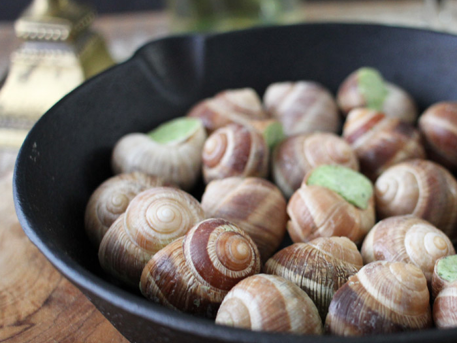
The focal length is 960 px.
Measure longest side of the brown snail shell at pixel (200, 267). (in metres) It comes to about 0.041 metres.
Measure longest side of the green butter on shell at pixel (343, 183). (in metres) It comes to about 0.026 metres.
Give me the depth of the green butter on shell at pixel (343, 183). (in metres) About 0.379 metres from the camera.
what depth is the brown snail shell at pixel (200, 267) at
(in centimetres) I'd estimate 32.3 centimetres.
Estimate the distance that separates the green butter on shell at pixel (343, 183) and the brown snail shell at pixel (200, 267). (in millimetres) About 79 millimetres apart.
